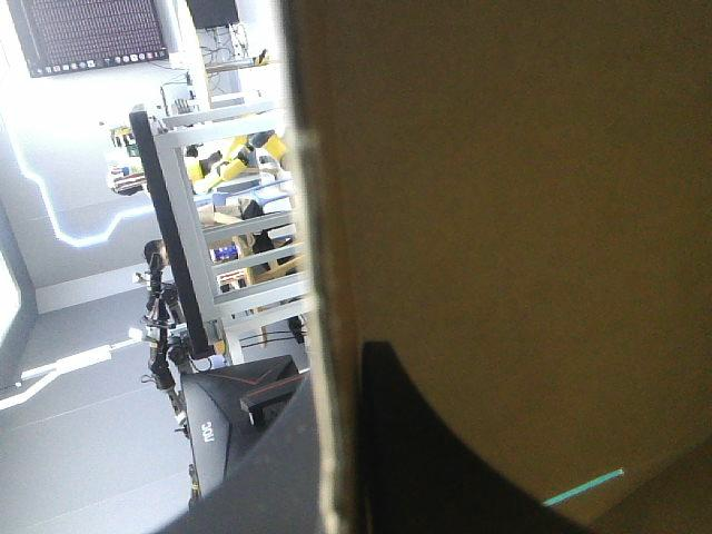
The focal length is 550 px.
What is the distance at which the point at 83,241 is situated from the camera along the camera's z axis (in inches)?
161.65

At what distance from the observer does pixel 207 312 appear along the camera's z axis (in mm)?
1542

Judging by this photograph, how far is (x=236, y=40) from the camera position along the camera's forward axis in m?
3.62

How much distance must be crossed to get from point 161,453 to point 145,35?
2790 mm

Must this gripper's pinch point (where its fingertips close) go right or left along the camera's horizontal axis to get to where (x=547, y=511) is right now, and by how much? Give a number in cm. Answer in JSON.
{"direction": "right", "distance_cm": 2.0}

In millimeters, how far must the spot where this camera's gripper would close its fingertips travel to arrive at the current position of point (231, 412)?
1317

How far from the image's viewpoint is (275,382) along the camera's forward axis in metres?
1.41

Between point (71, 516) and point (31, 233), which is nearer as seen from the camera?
point (71, 516)

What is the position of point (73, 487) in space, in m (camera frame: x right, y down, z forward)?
(-1.327, 1.192, 2.661)

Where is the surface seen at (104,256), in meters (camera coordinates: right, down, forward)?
(-1.860, 0.129, 4.168)

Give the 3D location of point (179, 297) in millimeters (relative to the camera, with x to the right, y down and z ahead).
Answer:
(-463, 158, 1490)

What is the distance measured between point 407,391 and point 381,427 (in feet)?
0.04

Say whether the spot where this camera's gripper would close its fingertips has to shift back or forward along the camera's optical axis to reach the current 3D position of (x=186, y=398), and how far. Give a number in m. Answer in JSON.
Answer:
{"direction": "forward", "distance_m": 1.301}

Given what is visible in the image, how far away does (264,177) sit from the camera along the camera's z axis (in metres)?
3.21

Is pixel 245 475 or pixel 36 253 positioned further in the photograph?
pixel 36 253

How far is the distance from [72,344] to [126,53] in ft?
6.68

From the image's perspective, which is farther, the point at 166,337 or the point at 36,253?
the point at 36,253

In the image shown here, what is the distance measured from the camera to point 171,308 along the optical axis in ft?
5.60

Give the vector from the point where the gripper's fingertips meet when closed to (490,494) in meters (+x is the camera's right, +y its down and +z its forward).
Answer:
(0.015, -0.002, -0.055)

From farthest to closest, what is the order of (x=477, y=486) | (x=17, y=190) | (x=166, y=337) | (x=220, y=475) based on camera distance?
(x=17, y=190) → (x=166, y=337) → (x=220, y=475) → (x=477, y=486)

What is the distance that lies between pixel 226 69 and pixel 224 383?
8.317 ft

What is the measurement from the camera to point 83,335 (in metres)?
3.79

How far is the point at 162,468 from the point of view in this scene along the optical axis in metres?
2.70

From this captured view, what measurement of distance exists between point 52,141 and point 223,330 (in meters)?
3.00

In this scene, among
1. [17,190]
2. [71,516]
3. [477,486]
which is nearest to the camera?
[477,486]

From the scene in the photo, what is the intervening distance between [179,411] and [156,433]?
1525 millimetres

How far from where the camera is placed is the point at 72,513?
8.349ft
